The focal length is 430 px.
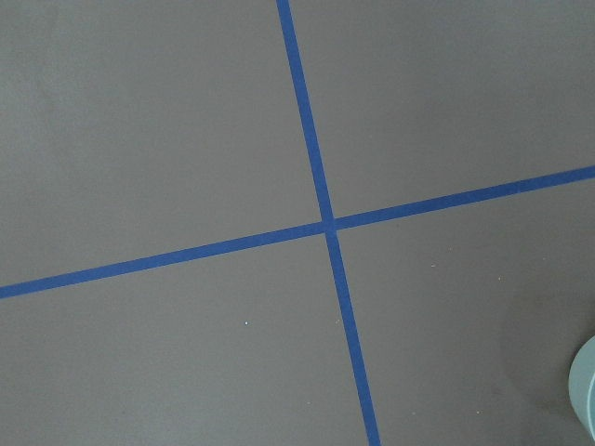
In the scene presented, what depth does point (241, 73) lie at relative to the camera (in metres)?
0.366

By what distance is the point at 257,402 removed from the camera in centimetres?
37.4

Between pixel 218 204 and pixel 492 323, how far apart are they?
25.3cm

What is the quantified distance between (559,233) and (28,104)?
0.467 m

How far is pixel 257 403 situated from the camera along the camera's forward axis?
37.4 cm

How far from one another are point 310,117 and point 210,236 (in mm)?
132

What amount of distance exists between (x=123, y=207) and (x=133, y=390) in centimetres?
16.0

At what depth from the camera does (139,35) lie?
368 mm

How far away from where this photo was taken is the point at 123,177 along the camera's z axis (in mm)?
372

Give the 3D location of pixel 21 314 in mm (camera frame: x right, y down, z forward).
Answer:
(-243, 79, 379)

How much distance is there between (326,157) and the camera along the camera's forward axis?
1.200 ft

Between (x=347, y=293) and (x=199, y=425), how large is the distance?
17.3 centimetres

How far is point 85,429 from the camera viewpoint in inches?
14.95

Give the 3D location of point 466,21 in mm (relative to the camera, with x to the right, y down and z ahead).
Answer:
(140, -169, 358)

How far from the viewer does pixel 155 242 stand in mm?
373

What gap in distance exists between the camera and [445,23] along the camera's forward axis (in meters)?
0.359

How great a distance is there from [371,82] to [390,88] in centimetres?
1.7

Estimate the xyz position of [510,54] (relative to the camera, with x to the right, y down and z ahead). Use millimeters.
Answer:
(177, -142, 358)
